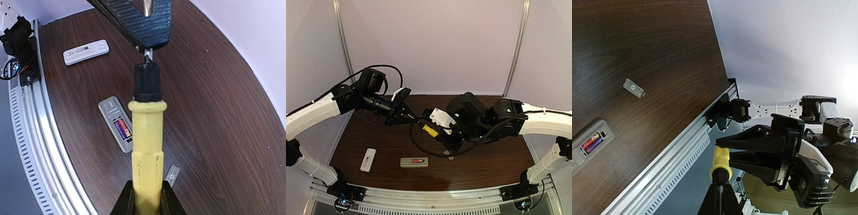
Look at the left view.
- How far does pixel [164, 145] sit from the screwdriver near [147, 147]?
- distance from the screwdriver near [147, 147] to pixel [164, 145] is roughly 290 millimeters
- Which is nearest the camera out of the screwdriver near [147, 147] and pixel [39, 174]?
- Comparing the screwdriver near [147, 147] and pixel [39, 174], the smaller distance from the camera belongs to the screwdriver near [147, 147].
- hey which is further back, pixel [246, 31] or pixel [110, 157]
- Depth comparison of pixel [246, 31] and pixel [110, 157]: the farther is pixel [246, 31].
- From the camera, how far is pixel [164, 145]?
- Looking through the camera, pixel [164, 145] is about 348 millimeters away.
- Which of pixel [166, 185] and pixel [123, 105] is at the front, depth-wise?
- In this photo, of pixel [166, 185] and pixel [123, 105], the one closer to the camera is pixel [166, 185].
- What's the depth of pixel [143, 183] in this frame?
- Pixel [143, 183] appears at a camera distance of 73 millimeters.
